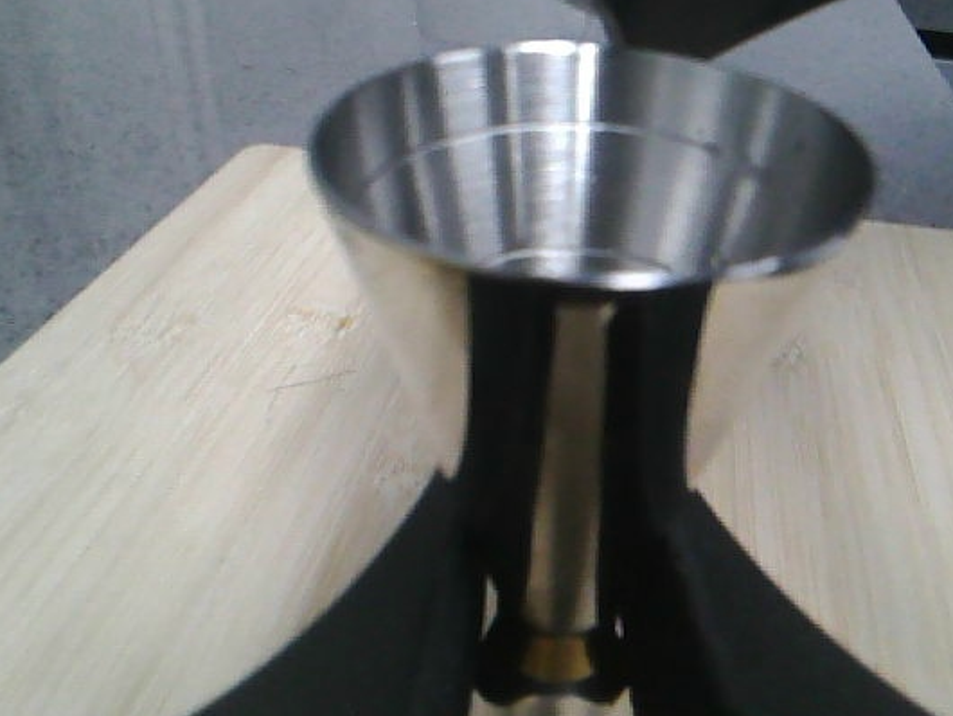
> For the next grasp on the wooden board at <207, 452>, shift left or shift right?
left
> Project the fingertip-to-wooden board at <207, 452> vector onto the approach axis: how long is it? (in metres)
0.075 m
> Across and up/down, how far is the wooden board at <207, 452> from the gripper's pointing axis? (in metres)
0.077 m to the left / 0.037 m down
